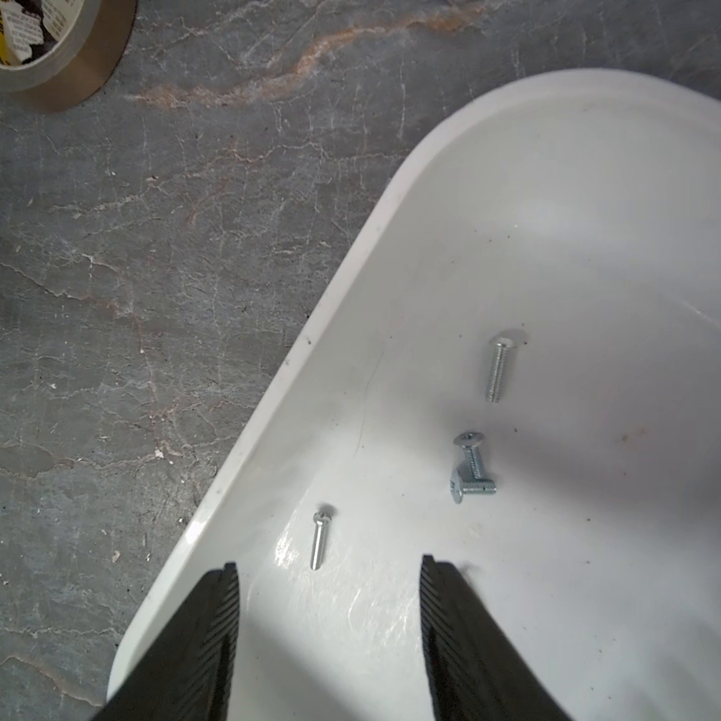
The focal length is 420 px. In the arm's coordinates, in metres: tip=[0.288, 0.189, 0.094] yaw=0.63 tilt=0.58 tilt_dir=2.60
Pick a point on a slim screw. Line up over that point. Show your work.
Slim screw: at (319, 516)
Where the gripper would land: (379, 507)
Error right in the picture ≈ -0.024 m
Error up in the picture ≈ -0.005 m
Picture right, in the arm's axes = (cos(yaw), sin(yaw)) = (cos(0.63), sin(0.63)) = (0.808, 0.589)
Picture up, in the arm's axes = (-sin(yaw), cos(yaw)) = (-0.589, 0.808)
Move = error right × picture right + error up × picture up = -0.024 × (0.808, 0.589) + (-0.005) × (-0.589, 0.808) = (-0.016, -0.018) m
Target = tip + move = (0.288, 0.189) + (-0.016, -0.018) = (0.272, 0.171) m
Length of the move = √((-0.016)² + (-0.018)²) = 0.024 m
Lined up to begin with (within 0.02 m)? 0.024 ≥ 0.02, so no
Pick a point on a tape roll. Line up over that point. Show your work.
Tape roll: at (60, 76)
Where the gripper would land: (379, 507)
Error right in the picture ≈ -0.155 m
Error up in the picture ≈ 0.188 m
Picture right, in the arm's axes = (cos(yaw), sin(yaw)) = (cos(0.63), sin(0.63)) = (0.808, 0.589)
Picture up, in the arm's axes = (-sin(yaw), cos(yaw)) = (-0.589, 0.808)
Move = error right × picture right + error up × picture up = -0.155 × (0.808, 0.589) + 0.188 × (-0.589, 0.808) = (-0.236, 0.061) m
Target = tip + move = (0.288, 0.189) + (-0.236, 0.061) = (0.052, 0.250) m
Length of the move = √((-0.236)² + 0.061²) = 0.244 m
Lined up to begin with (within 0.02 m)? 0.244 ≥ 0.02, so no
